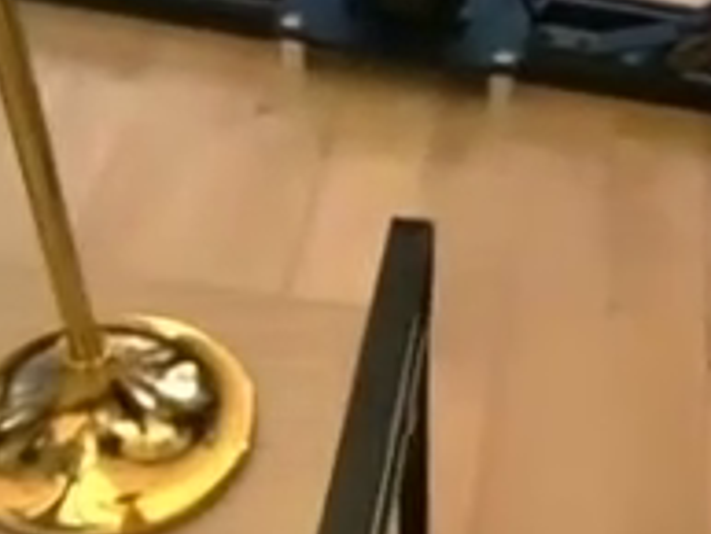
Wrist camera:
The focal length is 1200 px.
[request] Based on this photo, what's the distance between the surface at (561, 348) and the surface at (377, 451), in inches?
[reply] 10.9 inches.
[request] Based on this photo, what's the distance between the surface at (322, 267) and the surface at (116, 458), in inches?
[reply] 10.9 inches.
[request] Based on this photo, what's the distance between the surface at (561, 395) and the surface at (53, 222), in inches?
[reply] 11.5 inches.
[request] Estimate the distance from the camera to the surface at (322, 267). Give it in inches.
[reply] 22.1 inches.
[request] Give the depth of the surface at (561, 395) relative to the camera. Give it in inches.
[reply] 20.0 inches.
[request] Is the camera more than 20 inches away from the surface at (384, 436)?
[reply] No.
